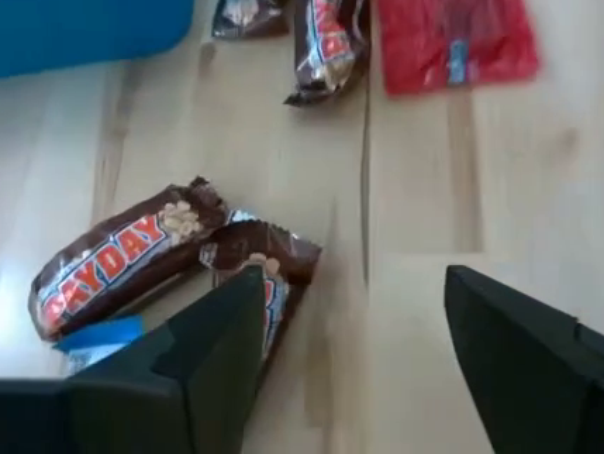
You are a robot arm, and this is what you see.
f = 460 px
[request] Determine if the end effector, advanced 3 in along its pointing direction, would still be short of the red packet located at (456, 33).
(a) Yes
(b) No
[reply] (a)
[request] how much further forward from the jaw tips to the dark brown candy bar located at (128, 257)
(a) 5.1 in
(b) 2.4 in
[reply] (b)
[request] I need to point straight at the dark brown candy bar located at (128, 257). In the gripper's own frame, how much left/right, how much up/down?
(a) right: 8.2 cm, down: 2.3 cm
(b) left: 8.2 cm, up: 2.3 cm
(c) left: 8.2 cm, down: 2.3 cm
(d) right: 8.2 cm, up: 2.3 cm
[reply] (c)
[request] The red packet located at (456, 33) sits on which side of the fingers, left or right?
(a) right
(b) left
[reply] (a)
